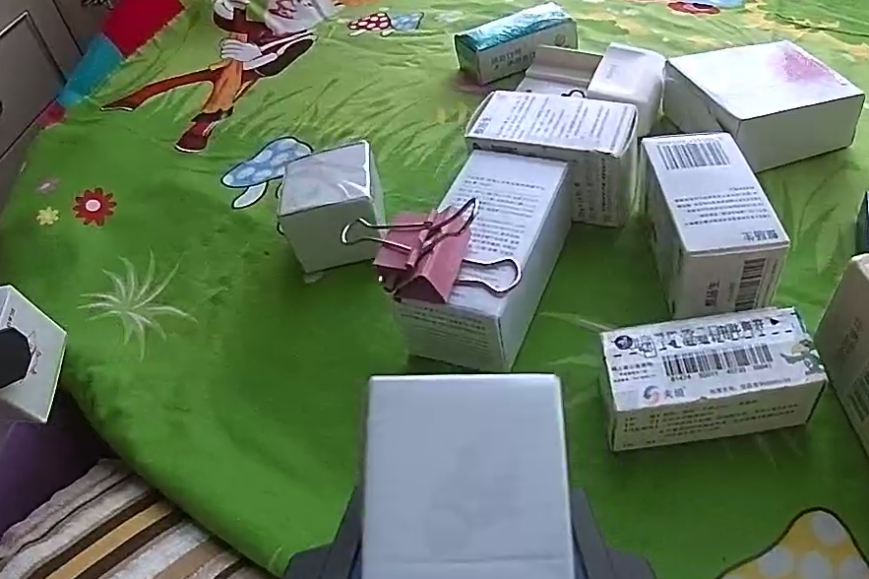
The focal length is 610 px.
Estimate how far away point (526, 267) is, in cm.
20.6
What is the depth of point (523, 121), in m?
0.24
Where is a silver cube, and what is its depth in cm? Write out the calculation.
Position in the image: (332, 204)
Endpoints: (279, 223), (381, 196)
Size in pixels = √((381 - 279)² + (223 - 196)²) = 106 px
True size ≈ 4.4 cm
Distance from the camera = focal length × true size / size in pixels = 610 × 4.4 / 106 = 25.3 cm
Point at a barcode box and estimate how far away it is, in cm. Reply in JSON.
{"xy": [713, 371], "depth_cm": 18.0}
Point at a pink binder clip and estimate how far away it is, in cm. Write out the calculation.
Position in the image: (428, 258)
Endpoints: (432, 215), (448, 296)
Size in pixels = √((448 - 432)² + (296 - 215)²) = 83 px
True size ≈ 2.8 cm
Distance from the camera = focal length × true size / size in pixels = 610 × 2.8 / 83 = 20.6 cm
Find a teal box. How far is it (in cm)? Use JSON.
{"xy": [512, 38], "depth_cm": 32.4}
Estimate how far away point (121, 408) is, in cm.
22.5
